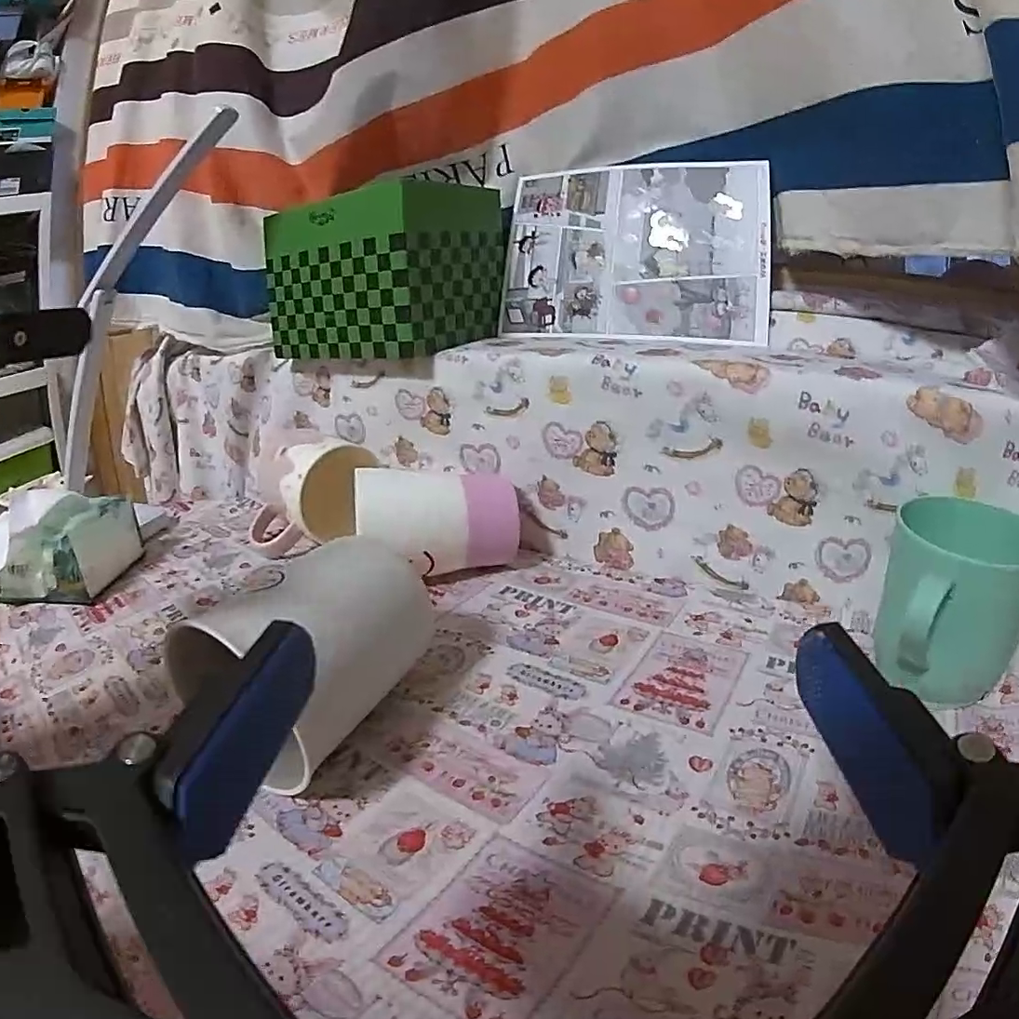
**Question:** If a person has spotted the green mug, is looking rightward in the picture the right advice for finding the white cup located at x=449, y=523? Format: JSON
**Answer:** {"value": "no"}

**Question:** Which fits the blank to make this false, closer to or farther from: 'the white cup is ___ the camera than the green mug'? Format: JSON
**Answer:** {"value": "closer to"}

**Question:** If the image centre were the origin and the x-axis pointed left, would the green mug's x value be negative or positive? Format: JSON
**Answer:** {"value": "negative"}

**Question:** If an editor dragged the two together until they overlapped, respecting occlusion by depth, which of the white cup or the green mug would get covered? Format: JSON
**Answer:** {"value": "the white cup"}

